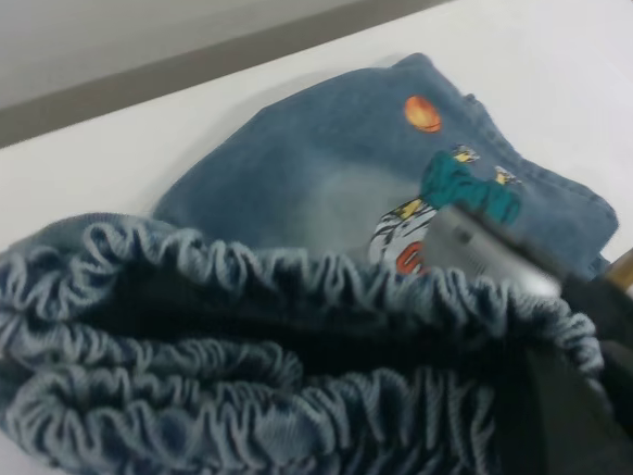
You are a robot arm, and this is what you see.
Seen from the camera, the spot at (293,87) lies at a depth of 0.41 metres.
Seen from the camera, the spot at (600,9) lies at a depth of 0.57 metres.
Seen from the camera, the spot at (443,14) lies at a depth of 0.47 metres.
Seen from the camera, the spot at (8,5) lies at a depth of 0.35 metres.
Seen from the camera, the spot at (559,78) lies at a depth of 0.50 metres.
Seen from the camera, the spot at (606,80) lies at a depth of 0.53 metres.
